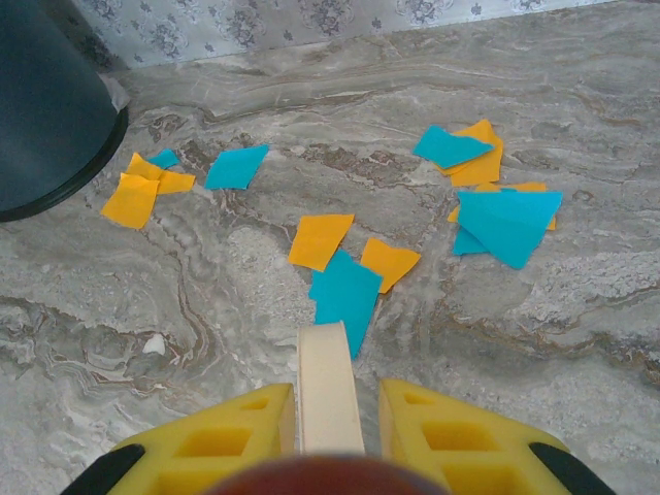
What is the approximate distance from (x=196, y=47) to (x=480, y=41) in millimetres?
373

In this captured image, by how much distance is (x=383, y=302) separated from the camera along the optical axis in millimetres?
316

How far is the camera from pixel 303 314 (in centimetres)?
32.6

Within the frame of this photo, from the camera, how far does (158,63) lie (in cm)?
58.5

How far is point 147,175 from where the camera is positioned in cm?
45.3

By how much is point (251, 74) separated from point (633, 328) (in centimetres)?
48.5

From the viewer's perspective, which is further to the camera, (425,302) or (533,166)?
(533,166)

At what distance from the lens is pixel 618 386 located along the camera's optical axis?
250 millimetres

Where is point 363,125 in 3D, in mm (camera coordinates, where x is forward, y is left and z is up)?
(424, -34, 129)

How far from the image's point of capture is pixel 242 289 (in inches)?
13.84

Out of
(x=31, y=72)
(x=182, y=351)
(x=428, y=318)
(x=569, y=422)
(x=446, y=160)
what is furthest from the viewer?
(x=31, y=72)

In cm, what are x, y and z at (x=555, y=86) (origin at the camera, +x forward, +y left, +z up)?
(39.2, -22.0, 15.9)

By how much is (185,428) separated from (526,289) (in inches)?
11.08

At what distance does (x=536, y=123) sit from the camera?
1.225 feet

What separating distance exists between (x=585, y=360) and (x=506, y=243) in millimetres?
98

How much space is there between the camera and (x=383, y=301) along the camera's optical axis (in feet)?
1.037

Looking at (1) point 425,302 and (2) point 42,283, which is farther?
(2) point 42,283

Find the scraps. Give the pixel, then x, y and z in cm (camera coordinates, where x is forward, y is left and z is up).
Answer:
(345, 290), at (32.8, -1.2, -3.4)
